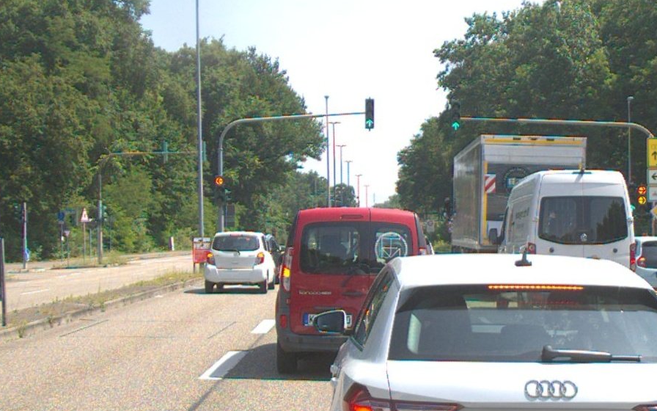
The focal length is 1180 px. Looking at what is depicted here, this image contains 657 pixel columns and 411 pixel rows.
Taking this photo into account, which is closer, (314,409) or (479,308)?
(479,308)

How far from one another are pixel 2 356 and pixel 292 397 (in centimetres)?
518

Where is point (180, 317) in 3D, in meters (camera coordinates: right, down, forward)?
(-2.68, 1.94, 21.75)

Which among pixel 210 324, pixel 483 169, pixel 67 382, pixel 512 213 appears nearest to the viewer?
pixel 67 382

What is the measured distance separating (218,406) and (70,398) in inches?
58.6

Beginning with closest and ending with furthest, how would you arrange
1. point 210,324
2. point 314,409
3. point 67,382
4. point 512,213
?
1. point 314,409
2. point 67,382
3. point 210,324
4. point 512,213

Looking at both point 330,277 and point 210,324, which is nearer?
point 330,277

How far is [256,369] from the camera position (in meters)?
13.4

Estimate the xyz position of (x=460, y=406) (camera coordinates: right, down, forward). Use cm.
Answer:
(49, 72, 440)

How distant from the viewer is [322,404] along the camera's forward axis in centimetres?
1077

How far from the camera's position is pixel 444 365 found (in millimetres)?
4499

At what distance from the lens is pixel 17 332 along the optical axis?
673 inches

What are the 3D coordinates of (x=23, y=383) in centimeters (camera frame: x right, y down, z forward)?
(-306, 171, 1211)

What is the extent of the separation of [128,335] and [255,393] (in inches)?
269

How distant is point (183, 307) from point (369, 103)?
2365 centimetres

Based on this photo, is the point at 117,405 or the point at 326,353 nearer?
the point at 117,405

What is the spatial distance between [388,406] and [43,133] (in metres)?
78.6

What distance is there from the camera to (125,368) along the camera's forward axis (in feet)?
44.3

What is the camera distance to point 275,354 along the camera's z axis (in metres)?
15.2

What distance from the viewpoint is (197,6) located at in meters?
42.9

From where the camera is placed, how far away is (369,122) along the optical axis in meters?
47.3

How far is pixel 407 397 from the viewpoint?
446cm

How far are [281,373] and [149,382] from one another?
150cm
